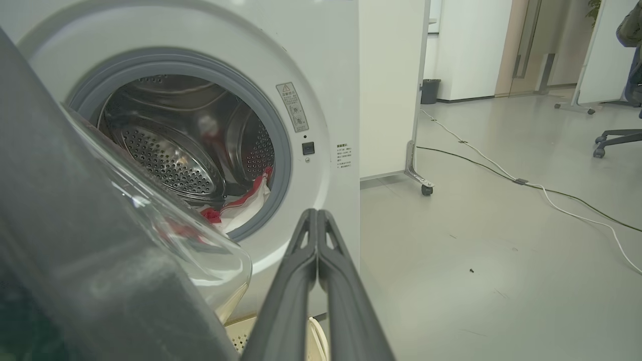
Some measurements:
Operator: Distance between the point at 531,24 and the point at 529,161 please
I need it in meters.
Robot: 2.55
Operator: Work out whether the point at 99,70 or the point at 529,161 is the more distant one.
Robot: point at 529,161
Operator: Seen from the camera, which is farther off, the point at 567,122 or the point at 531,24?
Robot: point at 531,24
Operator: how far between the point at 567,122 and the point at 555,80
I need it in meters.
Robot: 1.54
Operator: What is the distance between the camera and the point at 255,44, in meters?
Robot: 0.33
